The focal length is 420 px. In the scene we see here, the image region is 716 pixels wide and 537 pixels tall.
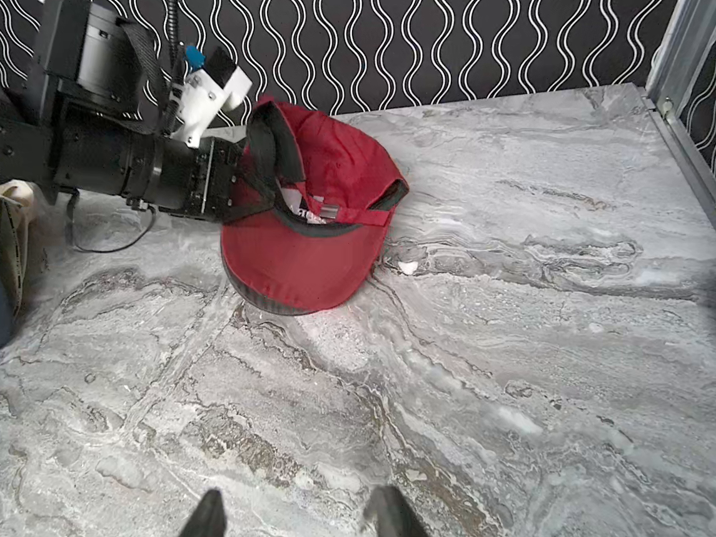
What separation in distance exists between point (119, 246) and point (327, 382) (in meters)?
0.374

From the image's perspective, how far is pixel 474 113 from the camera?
2.180 feet

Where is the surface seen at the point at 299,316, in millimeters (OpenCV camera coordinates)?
(-67, 49, 457)

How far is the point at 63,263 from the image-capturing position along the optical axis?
0.553 metres

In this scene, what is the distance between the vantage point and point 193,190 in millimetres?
402

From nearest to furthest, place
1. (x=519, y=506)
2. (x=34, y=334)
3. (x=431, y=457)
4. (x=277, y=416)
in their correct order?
(x=519, y=506) < (x=431, y=457) < (x=277, y=416) < (x=34, y=334)

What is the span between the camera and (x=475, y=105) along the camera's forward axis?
0.674 m

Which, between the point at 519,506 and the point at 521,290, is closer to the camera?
the point at 519,506

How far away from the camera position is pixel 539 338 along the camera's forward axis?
415mm

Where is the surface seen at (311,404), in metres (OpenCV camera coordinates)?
(-0.047, 0.120, 0.393)

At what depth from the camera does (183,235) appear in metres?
0.562

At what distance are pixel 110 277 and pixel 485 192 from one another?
49.9 cm

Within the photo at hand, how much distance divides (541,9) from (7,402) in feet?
2.652

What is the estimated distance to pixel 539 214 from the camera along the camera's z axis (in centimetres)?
51.5

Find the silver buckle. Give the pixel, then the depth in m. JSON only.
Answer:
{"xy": [329, 213], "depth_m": 0.486}

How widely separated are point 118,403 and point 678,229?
0.603 m

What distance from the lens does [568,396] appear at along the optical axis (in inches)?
14.91

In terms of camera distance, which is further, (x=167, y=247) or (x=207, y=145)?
(x=167, y=247)
